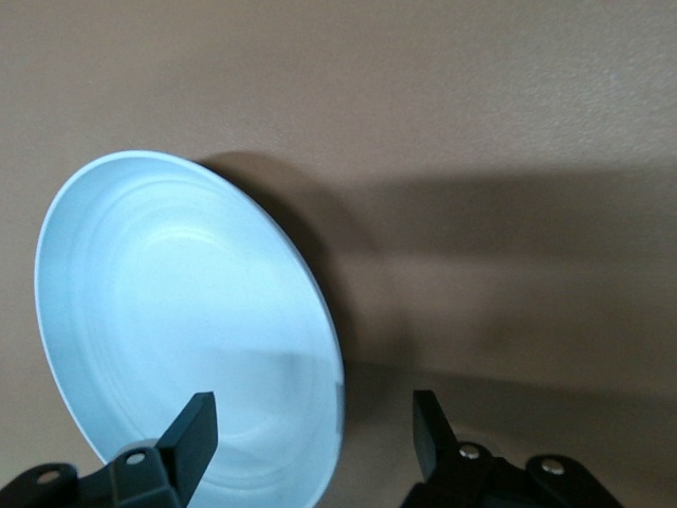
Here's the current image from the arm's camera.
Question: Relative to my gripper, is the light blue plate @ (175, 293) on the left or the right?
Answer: My answer: left.

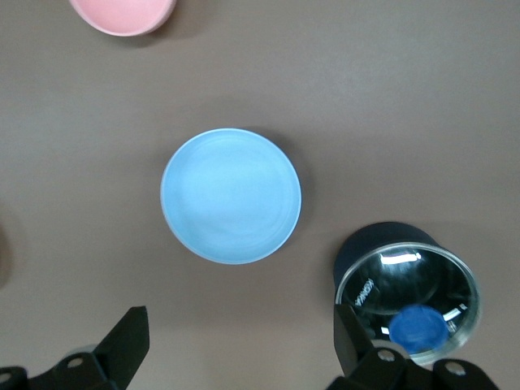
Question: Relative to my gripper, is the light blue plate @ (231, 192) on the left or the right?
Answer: My answer: left.

